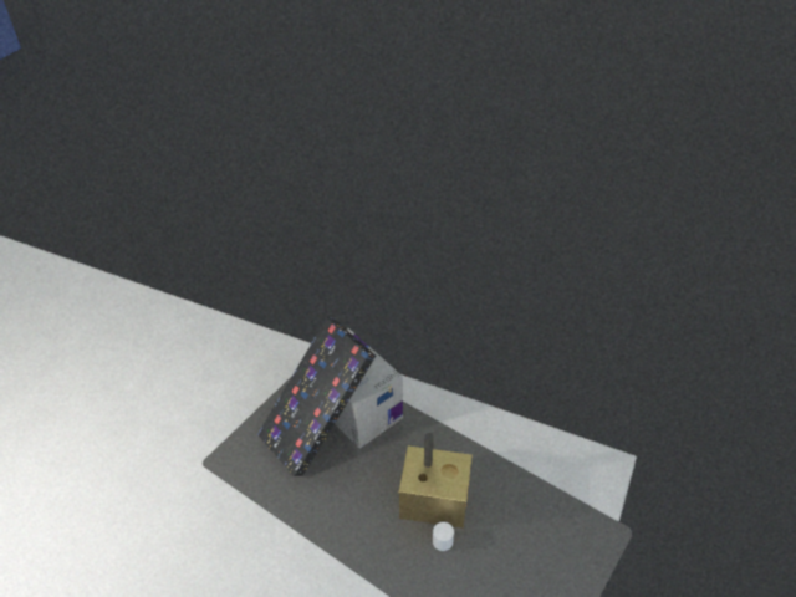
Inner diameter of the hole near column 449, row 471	2.3 cm
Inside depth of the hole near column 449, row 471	0.8 cm
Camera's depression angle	44 degrees
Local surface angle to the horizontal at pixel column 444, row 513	90 degrees
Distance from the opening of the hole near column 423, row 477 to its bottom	1.4 cm
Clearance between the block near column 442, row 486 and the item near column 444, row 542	1.0 cm
